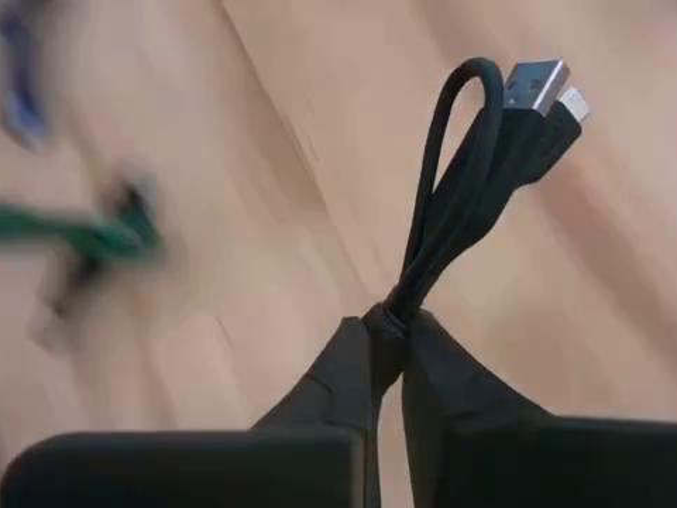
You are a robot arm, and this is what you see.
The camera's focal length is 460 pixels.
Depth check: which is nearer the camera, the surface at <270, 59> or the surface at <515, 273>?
the surface at <515, 273>
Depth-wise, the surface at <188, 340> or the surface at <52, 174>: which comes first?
the surface at <188, 340>
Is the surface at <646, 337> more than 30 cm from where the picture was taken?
no
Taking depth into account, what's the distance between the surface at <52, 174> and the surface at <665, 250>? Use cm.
38.7 cm
